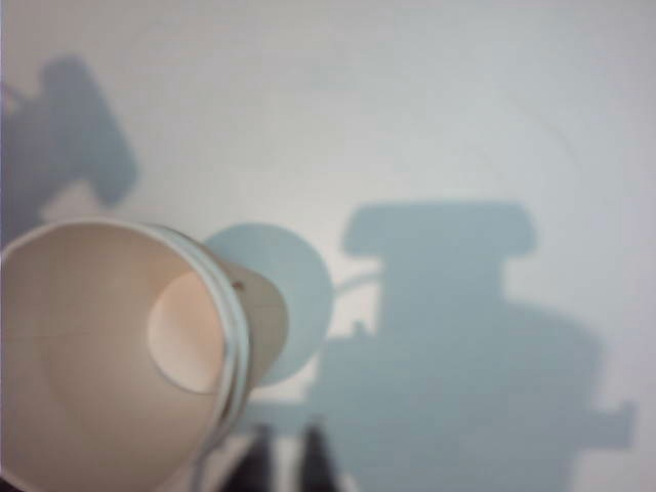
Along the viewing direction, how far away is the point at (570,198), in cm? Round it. 21 centimeters
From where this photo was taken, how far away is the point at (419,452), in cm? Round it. 21 centimeters
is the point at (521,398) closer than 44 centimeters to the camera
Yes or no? Yes
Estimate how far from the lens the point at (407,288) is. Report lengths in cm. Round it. 22 centimeters
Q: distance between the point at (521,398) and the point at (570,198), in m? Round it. 0.09 meters
